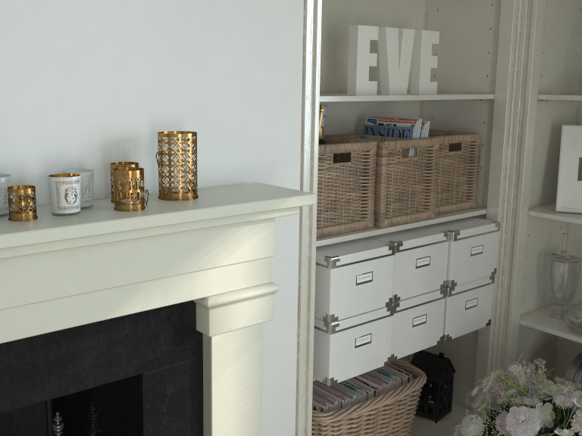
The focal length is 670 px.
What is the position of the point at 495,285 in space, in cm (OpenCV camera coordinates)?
(73, 24, 247)

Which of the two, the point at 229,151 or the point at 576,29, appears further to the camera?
the point at 576,29

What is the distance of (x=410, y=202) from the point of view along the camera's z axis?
7.18 feet

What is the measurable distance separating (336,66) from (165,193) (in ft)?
3.67

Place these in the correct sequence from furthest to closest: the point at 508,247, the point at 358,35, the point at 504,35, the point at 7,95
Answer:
the point at 508,247
the point at 504,35
the point at 358,35
the point at 7,95

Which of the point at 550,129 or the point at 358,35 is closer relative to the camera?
the point at 358,35

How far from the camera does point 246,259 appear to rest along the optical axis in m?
1.47

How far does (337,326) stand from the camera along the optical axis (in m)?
1.91

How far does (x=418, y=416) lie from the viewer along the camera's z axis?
2561 mm

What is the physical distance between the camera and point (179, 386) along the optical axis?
4.86ft

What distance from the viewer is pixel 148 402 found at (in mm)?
1436

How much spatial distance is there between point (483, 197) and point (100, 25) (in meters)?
1.60

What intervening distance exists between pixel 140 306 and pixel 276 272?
517 mm

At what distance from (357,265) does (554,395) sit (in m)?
0.64

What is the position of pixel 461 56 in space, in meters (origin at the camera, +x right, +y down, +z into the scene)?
(0.62, -0.59, 2.47)

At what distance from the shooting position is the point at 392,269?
6.67ft

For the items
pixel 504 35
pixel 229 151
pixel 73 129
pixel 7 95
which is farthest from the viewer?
pixel 504 35

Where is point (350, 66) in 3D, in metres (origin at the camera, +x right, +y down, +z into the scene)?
(0.18, -0.46, 2.05)

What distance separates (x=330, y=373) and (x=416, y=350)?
15.4 inches

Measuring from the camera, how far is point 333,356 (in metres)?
1.92

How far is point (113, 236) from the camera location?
1218 mm

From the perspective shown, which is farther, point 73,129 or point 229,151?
point 229,151

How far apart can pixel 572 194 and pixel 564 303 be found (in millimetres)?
410
